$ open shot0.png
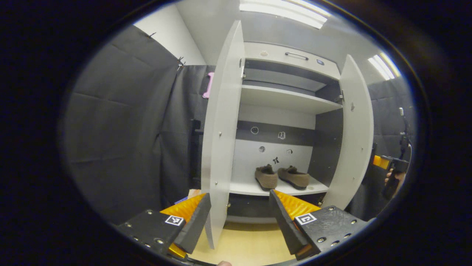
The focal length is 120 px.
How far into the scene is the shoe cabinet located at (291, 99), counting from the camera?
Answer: 471 mm
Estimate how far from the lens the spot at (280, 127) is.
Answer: 694 mm
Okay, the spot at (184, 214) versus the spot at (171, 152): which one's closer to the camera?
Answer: the spot at (184, 214)
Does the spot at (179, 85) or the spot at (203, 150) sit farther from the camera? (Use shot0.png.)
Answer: the spot at (179, 85)
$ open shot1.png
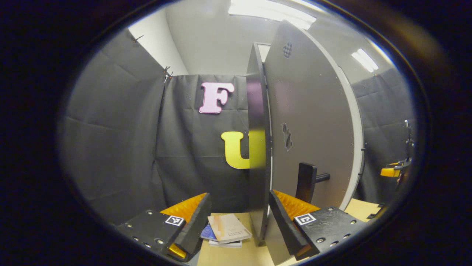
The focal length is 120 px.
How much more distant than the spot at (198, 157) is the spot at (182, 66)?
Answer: 1148 mm
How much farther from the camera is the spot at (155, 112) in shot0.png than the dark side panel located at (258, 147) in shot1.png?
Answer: 429 mm
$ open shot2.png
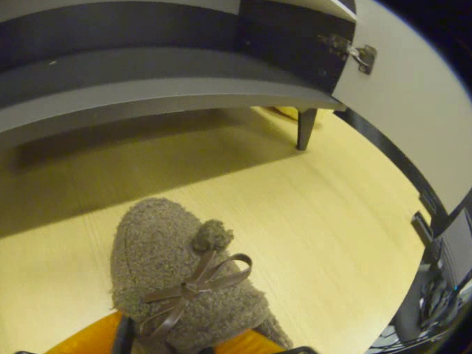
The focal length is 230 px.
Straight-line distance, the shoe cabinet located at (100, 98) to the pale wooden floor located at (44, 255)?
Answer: 149 mm
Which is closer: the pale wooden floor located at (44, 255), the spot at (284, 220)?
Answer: the pale wooden floor located at (44, 255)
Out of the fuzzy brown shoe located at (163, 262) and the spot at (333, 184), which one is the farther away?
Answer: the spot at (333, 184)
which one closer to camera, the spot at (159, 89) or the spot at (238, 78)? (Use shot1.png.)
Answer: the spot at (159, 89)
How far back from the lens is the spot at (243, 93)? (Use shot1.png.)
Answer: 1129 mm
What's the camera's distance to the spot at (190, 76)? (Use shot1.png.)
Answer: 1061 mm
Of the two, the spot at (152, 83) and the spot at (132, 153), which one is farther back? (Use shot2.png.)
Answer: the spot at (132, 153)
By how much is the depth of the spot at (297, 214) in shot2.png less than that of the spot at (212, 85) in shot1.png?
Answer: 814 mm
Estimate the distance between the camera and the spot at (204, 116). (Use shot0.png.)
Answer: 1113 mm
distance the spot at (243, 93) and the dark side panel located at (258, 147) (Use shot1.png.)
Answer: 852 mm
